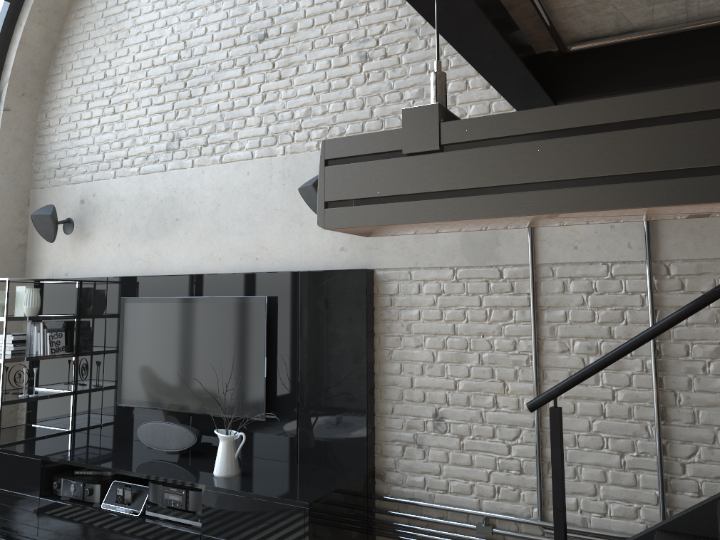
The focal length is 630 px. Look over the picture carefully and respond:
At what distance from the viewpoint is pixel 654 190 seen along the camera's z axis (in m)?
0.62

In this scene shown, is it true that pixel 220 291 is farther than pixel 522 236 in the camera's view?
Yes

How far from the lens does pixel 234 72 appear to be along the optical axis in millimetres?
4432

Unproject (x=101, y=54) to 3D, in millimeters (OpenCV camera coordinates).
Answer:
(-2150, -1792, 5143)

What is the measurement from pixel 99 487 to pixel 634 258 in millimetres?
3376

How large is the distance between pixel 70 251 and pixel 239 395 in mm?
2165

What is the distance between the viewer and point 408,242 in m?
3.72

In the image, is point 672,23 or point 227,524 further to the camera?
point 227,524

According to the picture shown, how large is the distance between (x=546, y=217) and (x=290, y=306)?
11.1ft

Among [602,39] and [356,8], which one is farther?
[356,8]

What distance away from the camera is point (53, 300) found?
5.11m

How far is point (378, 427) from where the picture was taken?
3.78 metres

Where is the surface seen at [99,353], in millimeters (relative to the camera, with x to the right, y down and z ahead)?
(-1965, 628, 4815)

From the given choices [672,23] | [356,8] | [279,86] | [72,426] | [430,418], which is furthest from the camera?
[72,426]

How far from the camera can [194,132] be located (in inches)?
181

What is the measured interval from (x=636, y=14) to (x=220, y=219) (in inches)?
122

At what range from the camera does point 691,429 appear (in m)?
3.00

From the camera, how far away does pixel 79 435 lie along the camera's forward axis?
476 centimetres

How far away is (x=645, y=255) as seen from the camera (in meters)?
3.08

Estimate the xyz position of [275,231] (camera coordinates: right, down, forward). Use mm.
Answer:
(-562, -260, 4193)

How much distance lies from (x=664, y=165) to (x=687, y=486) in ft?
9.48

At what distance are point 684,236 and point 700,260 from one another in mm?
133

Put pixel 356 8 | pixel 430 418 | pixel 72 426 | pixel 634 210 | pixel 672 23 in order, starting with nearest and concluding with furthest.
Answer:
pixel 634 210
pixel 672 23
pixel 430 418
pixel 356 8
pixel 72 426
